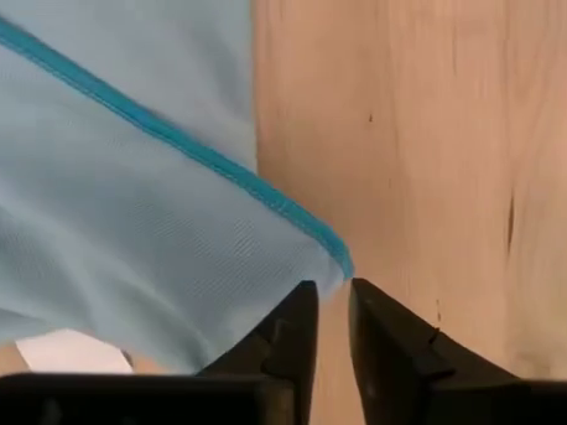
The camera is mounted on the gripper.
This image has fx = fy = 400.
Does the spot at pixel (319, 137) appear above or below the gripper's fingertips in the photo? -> Above.
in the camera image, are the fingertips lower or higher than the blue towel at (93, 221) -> Lower.
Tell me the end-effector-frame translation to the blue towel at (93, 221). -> Left by 8.8 cm; up by 0.5 cm; forward by 4.7 cm.
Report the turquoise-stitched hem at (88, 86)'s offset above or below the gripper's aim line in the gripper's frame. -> Up by 5.4 cm.
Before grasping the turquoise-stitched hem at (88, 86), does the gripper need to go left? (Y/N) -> Y.
